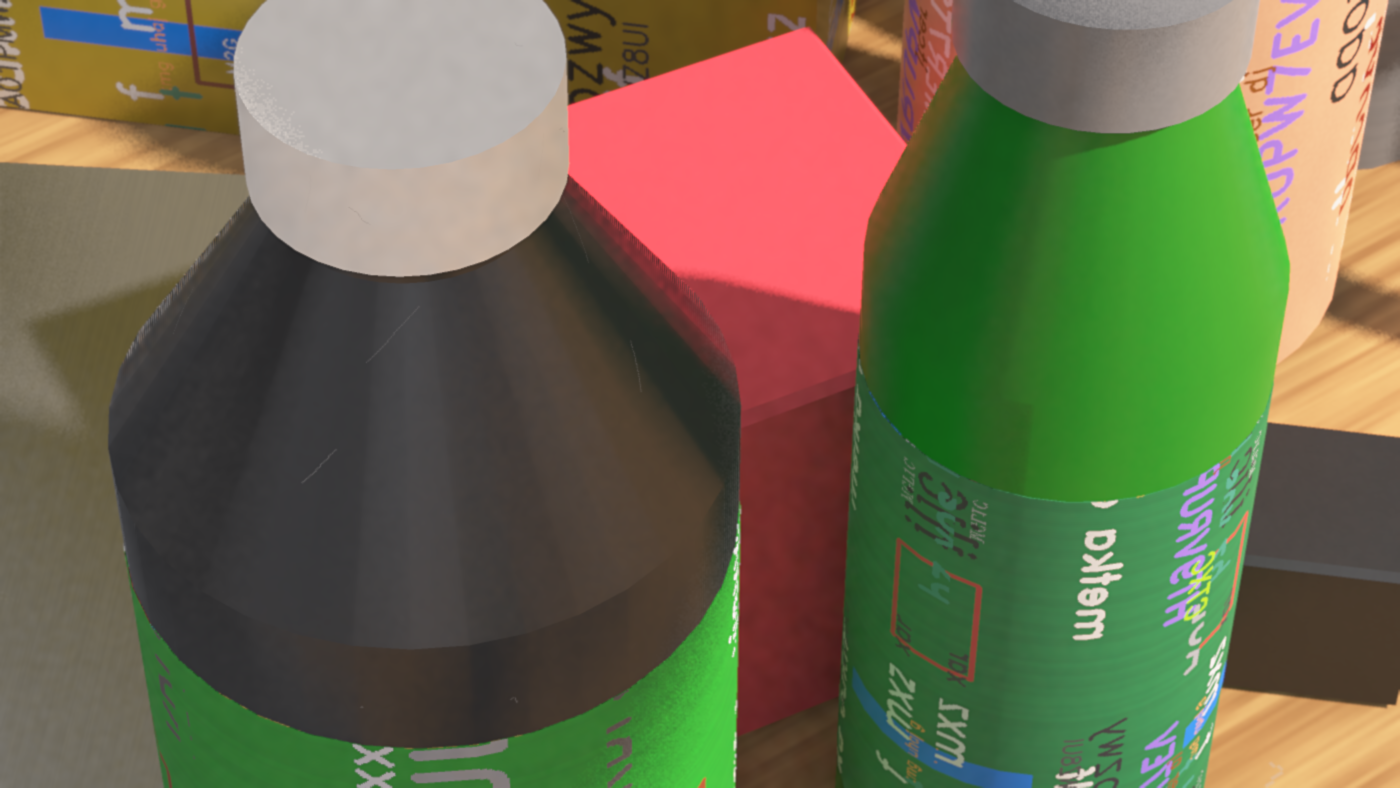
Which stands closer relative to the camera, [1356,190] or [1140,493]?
[1140,493]

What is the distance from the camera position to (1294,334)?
49.6 cm

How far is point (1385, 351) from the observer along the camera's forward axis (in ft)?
1.664

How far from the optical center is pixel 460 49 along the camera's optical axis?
0.323 m

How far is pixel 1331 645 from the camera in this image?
1.491 feet

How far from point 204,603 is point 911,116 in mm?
175

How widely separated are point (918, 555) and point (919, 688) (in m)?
0.022

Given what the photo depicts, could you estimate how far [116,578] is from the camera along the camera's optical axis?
460 millimetres

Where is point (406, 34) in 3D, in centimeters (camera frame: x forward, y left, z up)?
(32.4, 2.7, 3.3)

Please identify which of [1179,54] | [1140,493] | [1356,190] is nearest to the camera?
[1179,54]

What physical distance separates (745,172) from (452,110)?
130 mm

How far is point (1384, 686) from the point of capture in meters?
0.459

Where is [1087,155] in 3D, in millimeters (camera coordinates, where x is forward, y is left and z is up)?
(349, -38, 23)

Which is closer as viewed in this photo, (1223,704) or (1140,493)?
(1140,493)

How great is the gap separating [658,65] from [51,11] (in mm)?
91

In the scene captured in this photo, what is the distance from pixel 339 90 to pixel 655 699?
73 mm

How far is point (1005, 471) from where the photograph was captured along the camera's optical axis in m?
0.371

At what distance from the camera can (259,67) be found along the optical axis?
1.053 feet

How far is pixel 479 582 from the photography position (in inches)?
13.07

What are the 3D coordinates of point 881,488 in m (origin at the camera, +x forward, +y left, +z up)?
(0.388, -0.020, -0.010)

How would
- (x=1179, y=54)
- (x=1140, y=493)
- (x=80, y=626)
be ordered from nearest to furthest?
(x=1179, y=54) < (x=1140, y=493) < (x=80, y=626)

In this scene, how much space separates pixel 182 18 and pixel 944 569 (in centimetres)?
18.6

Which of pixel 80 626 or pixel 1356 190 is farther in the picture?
pixel 1356 190
